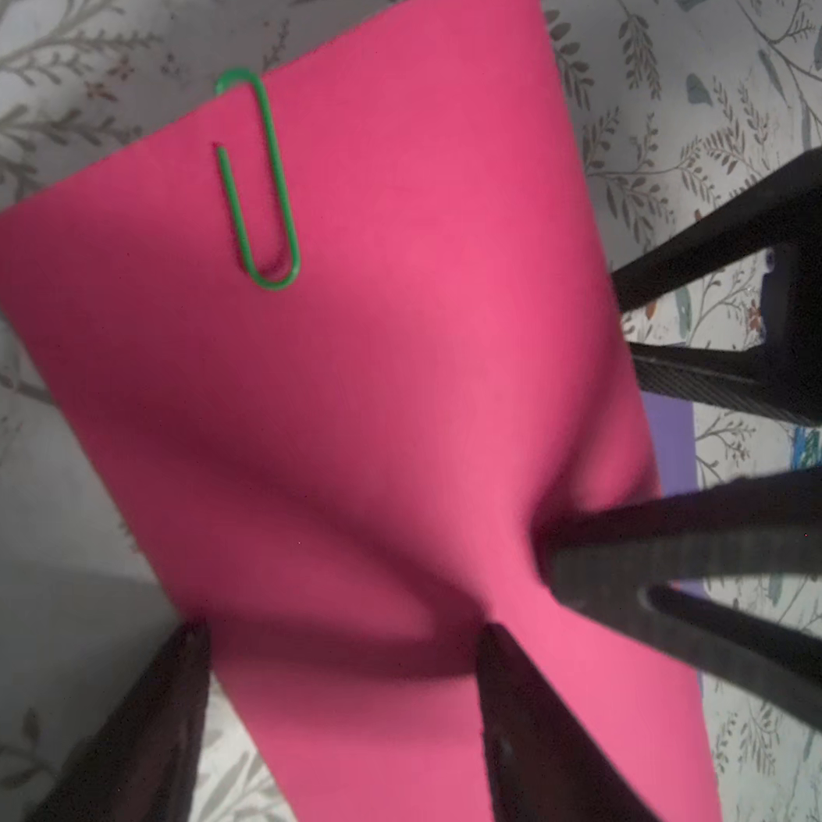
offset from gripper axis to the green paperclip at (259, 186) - 12 millimeters left, 73 millimeters up.
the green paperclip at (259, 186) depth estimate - 80 millimeters.
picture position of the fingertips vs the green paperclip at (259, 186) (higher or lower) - Lower.
